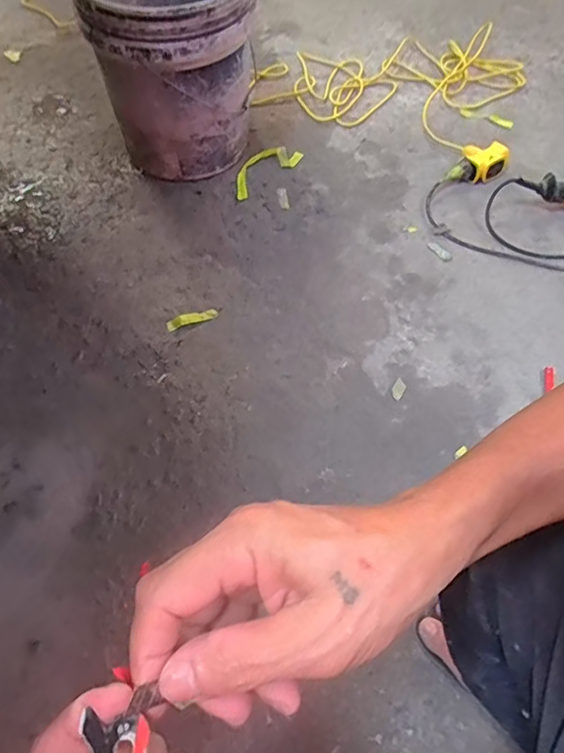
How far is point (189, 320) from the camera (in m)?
0.879
